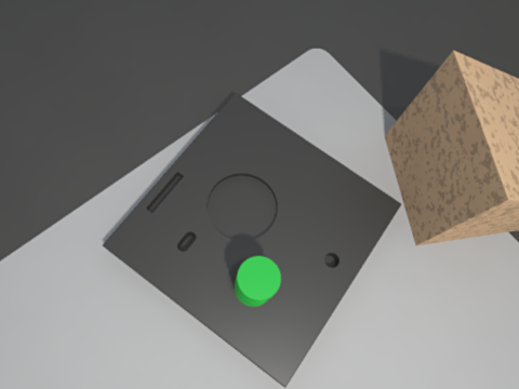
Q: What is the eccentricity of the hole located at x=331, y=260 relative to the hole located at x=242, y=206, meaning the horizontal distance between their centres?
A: ~6.6 centimetres
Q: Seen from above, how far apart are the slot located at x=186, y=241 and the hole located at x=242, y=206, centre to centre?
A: ~4.2 centimetres
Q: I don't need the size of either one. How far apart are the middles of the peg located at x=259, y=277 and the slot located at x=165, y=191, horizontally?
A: ~8.3 centimetres
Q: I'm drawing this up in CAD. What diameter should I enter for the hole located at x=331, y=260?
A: ~1.0 centimetres
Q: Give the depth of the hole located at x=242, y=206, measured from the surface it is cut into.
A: ~0.4 centimetres
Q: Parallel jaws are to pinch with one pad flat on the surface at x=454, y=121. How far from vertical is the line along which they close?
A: ~90 deg
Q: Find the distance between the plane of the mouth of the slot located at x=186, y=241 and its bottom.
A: ~1.1 centimetres
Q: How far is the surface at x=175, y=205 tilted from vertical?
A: ~90 deg
